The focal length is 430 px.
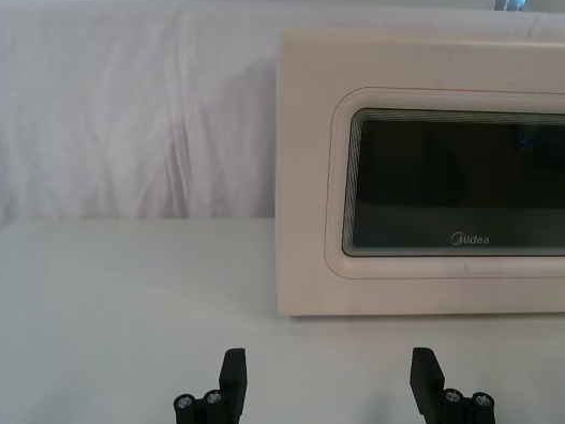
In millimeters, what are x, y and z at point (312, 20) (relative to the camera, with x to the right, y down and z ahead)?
(43, -273, 605)

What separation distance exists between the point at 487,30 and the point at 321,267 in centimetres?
49.2

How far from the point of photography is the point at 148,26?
0.597 m

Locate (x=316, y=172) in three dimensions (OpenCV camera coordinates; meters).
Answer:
(0.027, -0.030, 0.330)

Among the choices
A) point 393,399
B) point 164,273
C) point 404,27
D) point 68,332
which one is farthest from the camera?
point 404,27

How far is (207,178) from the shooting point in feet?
2.219

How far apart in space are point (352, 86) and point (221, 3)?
38.9 centimetres

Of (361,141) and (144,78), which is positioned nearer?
(361,141)

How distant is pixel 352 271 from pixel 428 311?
0.267ft

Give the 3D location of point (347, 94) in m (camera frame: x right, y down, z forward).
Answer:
(0.047, -0.085, 0.306)

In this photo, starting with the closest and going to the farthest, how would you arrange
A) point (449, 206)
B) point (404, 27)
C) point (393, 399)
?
point (393, 399) → point (449, 206) → point (404, 27)

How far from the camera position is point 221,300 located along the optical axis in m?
0.435

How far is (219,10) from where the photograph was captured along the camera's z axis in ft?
1.962

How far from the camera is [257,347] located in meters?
0.368

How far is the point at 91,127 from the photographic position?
64.0 centimetres

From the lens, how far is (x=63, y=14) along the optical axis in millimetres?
592

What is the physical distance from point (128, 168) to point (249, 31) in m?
0.274

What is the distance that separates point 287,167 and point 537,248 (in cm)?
23.2

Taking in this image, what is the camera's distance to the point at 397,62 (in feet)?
0.973

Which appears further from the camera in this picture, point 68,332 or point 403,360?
point 68,332

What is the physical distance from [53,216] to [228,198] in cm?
27.6

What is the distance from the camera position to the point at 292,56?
0.974 feet

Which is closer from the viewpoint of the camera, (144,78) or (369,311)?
(369,311)
